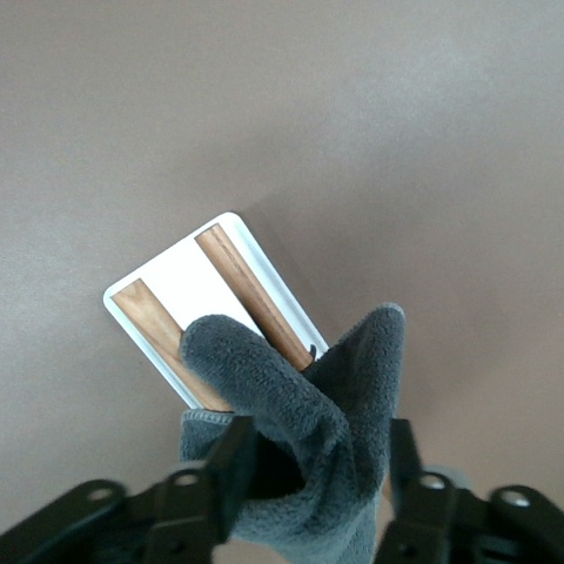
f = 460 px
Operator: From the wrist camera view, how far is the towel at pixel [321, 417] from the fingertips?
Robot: 0.02 m.
